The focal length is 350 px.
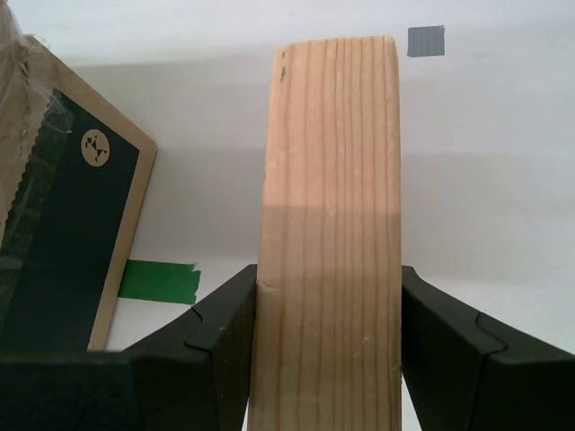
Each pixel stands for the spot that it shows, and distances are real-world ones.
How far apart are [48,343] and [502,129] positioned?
289 millimetres

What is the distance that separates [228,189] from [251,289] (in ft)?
0.53

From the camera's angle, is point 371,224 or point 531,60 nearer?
point 371,224

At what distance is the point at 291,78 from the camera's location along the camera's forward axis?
95 mm

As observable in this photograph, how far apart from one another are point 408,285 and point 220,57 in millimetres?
247

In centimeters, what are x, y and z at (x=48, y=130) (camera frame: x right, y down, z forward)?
(-12.2, -4.3, 17.0)

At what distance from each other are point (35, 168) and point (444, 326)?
188mm

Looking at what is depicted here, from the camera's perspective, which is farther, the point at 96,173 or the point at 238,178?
the point at 238,178

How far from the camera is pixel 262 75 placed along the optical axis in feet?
0.85

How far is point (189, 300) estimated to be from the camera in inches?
8.71

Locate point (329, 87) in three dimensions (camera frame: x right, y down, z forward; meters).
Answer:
(0.010, -0.035, 0.093)

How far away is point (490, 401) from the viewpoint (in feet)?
0.18

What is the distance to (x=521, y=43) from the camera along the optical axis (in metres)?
0.23

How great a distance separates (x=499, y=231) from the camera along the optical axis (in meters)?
0.20

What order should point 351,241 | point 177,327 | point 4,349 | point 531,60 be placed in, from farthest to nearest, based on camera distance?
point 531,60, point 4,349, point 351,241, point 177,327

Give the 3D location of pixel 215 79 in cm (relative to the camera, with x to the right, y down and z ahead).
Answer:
(-6.1, -10.6, 26.6)

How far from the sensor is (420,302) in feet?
0.26

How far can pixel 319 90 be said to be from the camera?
0.306ft

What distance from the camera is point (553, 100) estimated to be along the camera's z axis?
0.701 feet

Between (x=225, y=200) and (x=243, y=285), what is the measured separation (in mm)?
156

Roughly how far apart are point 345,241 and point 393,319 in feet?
0.07

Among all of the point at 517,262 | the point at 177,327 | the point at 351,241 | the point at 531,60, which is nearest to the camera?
the point at 177,327

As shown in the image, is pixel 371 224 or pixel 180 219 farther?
pixel 180 219
